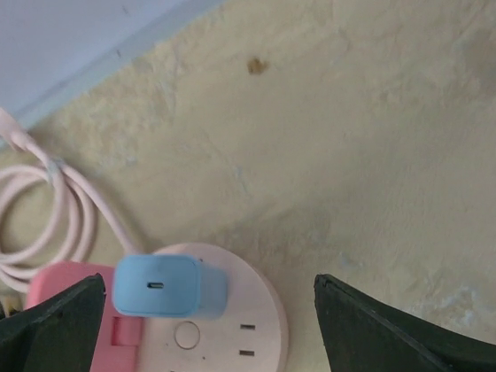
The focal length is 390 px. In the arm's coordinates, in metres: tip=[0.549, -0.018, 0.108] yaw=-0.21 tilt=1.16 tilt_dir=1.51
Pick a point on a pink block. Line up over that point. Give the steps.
Pink block: pixel (120, 336)
Where the gripper would land: (245, 301)
Offset right in the picture ≈ -0.061 m
Offset up in the picture ≈ -0.017 m
Picture right, in the arm's axes = (cos(yaw), sin(yaw)) = (cos(-0.21), sin(-0.21)) = (0.978, -0.208)
Picture up, in the arm's axes = (-sin(yaw), cos(yaw)) = (0.208, 0.978)
Move = offset right * picture right + offset up * picture up = -0.061 * (0.978, -0.208) + (-0.017) * (0.208, 0.978) = (-0.063, -0.004) m
New position = tip + move = (0.549, -0.018) + (-0.063, -0.004) = (0.486, -0.022) m
Length of the move = sqrt((-0.063)^2 + (-0.004)^2) = 0.063 m
Lined up to begin with (within 0.02 m)? 0.063 >= 0.02, so no
